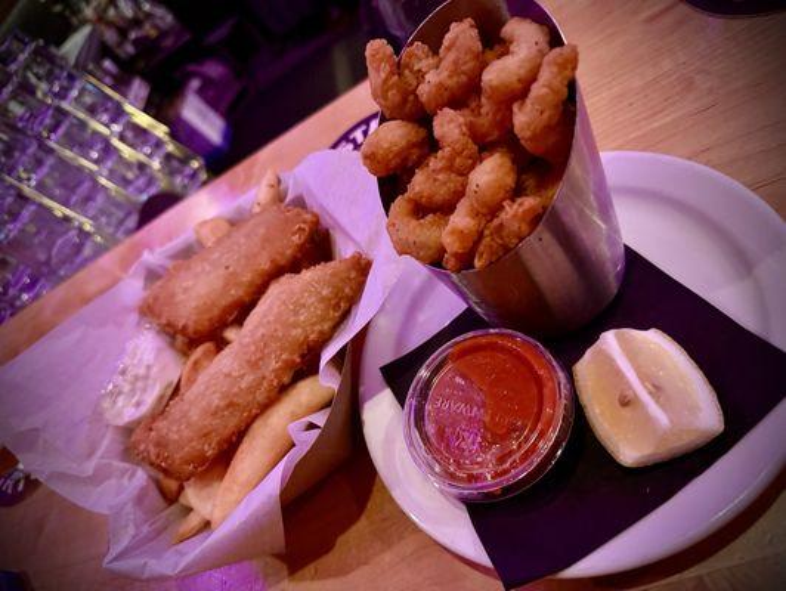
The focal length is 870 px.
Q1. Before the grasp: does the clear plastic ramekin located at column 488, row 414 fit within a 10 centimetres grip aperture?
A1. yes

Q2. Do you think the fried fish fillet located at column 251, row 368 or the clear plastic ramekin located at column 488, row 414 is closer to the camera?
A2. the clear plastic ramekin

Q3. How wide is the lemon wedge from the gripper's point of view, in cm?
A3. ~4.4 centimetres

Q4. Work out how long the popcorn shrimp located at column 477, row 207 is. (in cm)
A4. ~4.6 centimetres

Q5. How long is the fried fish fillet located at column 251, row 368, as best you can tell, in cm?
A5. ~13.7 centimetres

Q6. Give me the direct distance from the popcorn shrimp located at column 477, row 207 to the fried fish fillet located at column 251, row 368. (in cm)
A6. ~14.8 centimetres

